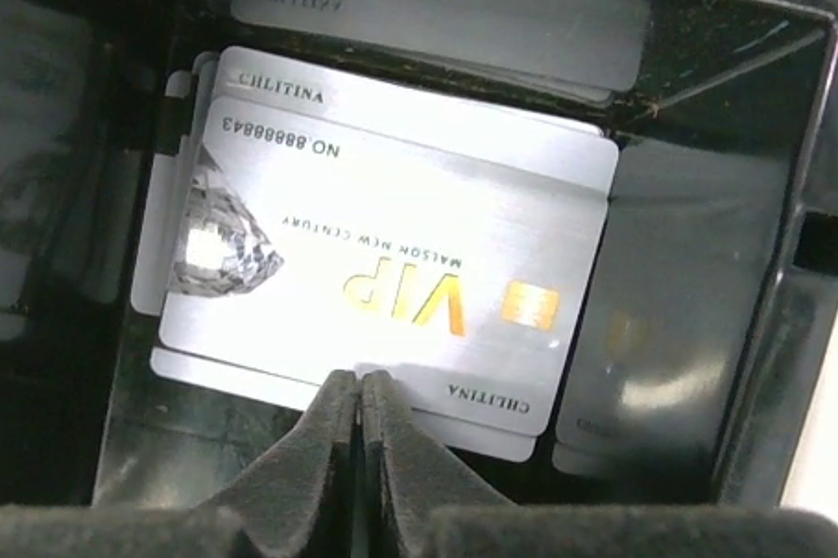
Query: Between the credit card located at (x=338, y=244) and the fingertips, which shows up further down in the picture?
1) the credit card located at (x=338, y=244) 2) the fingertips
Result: 2
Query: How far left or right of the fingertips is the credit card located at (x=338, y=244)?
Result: Left by 0.4 cm.
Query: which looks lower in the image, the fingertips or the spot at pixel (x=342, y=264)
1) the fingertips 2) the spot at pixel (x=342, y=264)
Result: 1
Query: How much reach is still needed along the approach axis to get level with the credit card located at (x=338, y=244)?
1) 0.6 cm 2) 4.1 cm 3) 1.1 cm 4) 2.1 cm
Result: 4
